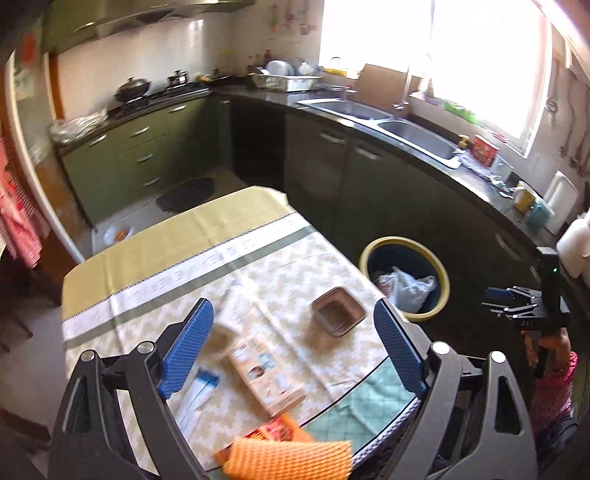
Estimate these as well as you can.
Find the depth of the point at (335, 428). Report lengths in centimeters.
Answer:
22.3 centimeters
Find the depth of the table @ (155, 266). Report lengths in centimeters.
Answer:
38.6 centimeters
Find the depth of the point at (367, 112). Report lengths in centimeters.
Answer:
104.7 centimeters
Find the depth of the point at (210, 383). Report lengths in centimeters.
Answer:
25.4 centimeters
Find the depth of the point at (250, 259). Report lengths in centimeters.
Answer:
41.4 centimeters
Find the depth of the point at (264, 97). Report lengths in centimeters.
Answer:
110.7 centimeters
